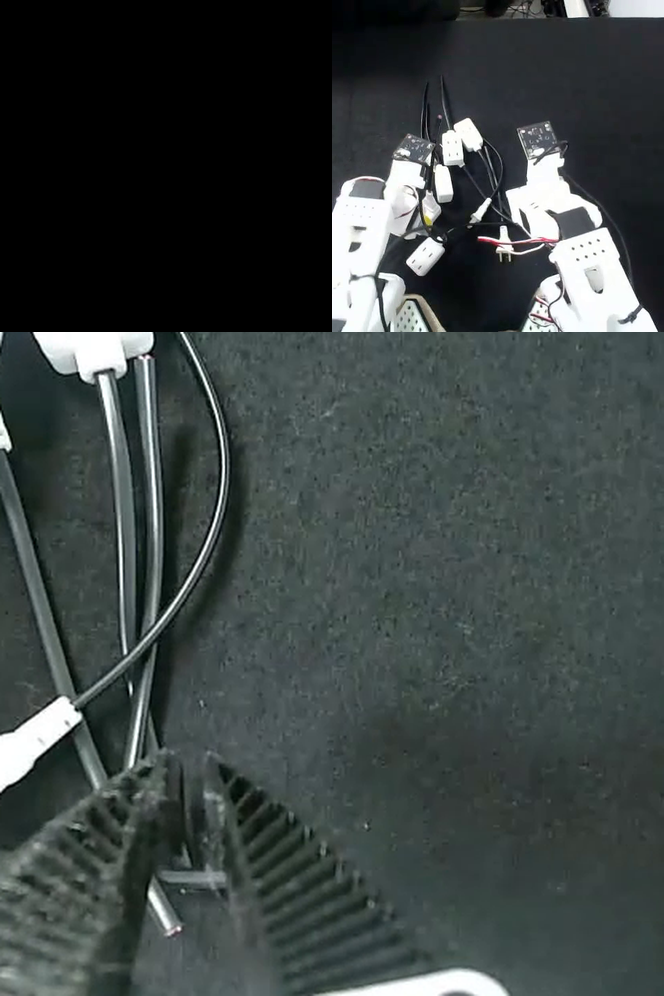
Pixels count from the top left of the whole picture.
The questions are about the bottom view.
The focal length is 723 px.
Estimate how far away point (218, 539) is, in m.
0.185
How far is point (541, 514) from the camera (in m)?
0.182
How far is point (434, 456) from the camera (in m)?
0.185
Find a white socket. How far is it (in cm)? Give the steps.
Location: (93, 332)
Edge pixels: (40, 346), (153, 346)
Size in pixels = 153 - 40 = 113 px
Actual size ≈ 2.6 cm
Depth = focal length × actual size / size in pixels = 723 × 2.6 / 113 = 16.6 cm
